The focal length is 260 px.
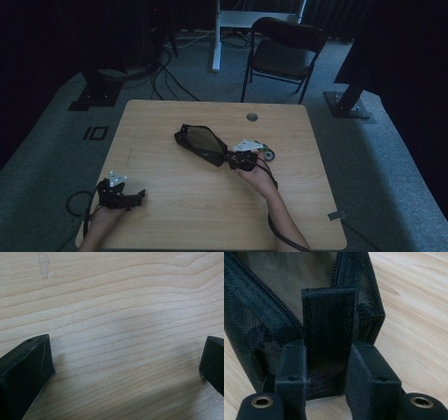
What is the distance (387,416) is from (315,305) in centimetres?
4.4

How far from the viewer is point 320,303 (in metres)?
0.092

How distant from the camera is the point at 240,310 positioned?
0.100 metres

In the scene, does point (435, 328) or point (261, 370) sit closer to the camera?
point (261, 370)

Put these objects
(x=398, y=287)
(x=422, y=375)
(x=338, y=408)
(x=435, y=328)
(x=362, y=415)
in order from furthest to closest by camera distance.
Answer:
(x=398, y=287)
(x=435, y=328)
(x=422, y=375)
(x=338, y=408)
(x=362, y=415)

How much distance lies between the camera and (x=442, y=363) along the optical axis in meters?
0.183

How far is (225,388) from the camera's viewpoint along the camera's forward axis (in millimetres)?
156

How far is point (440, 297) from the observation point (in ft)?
0.745

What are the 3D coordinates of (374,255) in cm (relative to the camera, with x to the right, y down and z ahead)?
(3.6, -7.8, 26.1)

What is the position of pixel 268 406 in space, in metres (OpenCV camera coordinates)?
(-0.018, 0.019, 0.067)

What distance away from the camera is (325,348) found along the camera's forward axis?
9.9 centimetres

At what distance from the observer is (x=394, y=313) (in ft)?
0.694

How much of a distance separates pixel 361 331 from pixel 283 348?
3.5 cm

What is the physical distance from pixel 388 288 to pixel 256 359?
15.8cm

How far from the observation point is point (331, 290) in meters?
0.092

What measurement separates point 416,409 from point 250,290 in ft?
0.237

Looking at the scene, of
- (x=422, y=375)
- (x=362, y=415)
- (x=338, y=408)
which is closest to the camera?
(x=362, y=415)

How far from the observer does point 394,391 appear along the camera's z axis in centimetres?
7.6

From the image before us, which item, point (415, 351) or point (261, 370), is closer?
point (261, 370)

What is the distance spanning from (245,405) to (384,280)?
19.6cm

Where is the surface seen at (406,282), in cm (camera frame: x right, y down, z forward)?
(6.0, -4.6, 23.7)

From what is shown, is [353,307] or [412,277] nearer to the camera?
[353,307]
